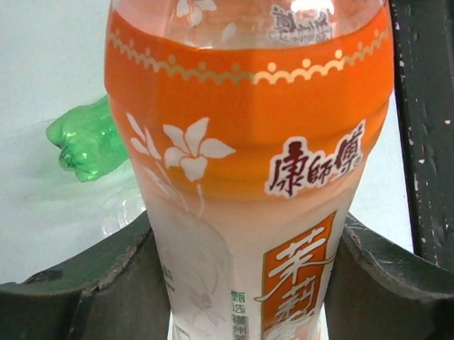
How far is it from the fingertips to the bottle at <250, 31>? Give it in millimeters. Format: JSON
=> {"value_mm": 96}
